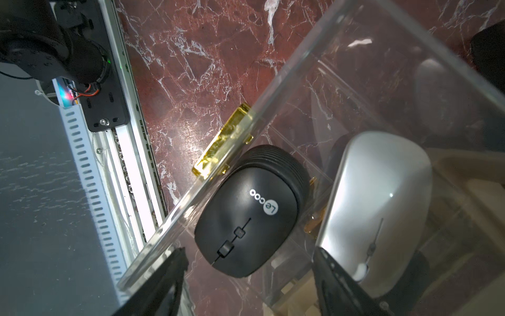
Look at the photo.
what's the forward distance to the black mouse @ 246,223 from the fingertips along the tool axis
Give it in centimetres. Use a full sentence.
The forward offset of the black mouse @ 246,223 from the gripper's fingertips along the tool axis is 2.3 centimeters.
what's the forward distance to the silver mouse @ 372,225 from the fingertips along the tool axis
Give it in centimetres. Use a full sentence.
The forward offset of the silver mouse @ 372,225 from the gripper's fingertips along the tool axis is 2.0 centimeters.
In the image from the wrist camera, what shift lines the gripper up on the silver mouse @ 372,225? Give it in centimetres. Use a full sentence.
For the TCP to aim directly at the silver mouse @ 372,225, the required in-plane correction is 7.8 centimeters right and 0.1 centimeters up.
